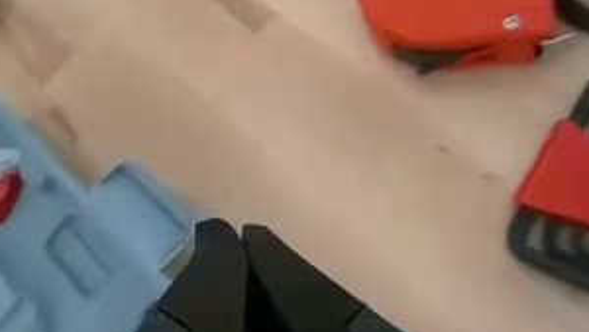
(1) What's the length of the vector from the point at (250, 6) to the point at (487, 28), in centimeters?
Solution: They're about 9.3 centimeters apart.
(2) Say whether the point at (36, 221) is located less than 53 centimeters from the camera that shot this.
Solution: yes
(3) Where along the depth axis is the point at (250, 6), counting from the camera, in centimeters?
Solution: 25.4 centimeters from the camera.
